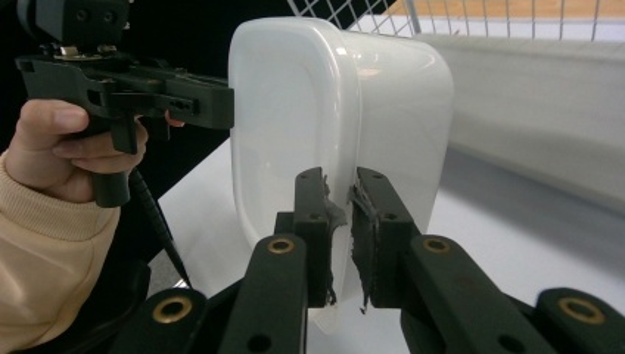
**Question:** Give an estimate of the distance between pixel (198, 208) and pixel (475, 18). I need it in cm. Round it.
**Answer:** About 45 cm.

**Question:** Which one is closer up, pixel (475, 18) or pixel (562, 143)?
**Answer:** That would be pixel (562, 143).

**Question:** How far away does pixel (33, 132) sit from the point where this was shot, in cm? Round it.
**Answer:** 19 cm, roughly.

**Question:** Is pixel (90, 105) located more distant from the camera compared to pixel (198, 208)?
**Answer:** No

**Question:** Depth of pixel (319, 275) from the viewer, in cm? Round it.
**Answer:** It's roughly 8 cm from the lens.

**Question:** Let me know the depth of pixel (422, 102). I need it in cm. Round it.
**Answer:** I'd estimate 14 cm.

